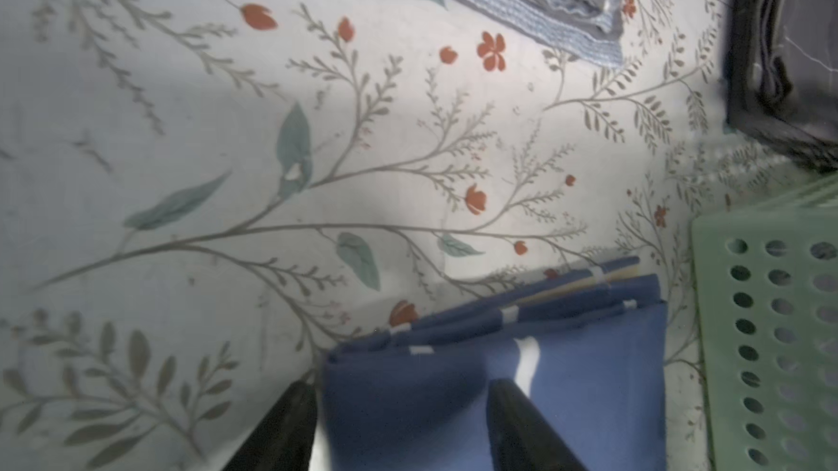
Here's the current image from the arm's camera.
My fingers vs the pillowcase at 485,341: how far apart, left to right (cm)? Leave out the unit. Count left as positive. -3.3
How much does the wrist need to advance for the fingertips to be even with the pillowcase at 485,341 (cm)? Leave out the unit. 2.4
